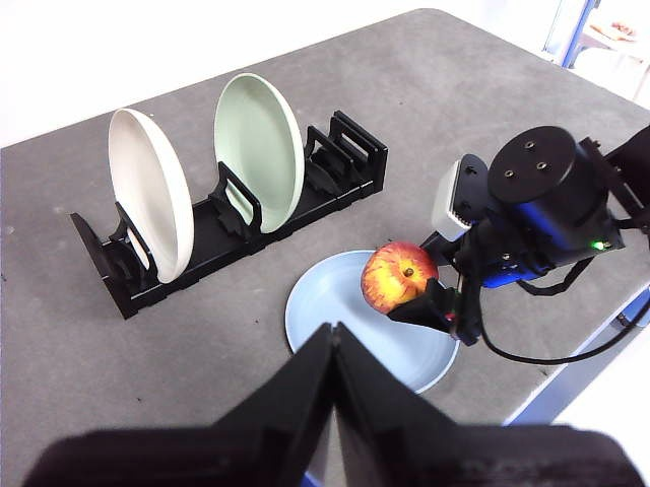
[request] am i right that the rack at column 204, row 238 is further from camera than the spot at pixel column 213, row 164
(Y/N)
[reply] N
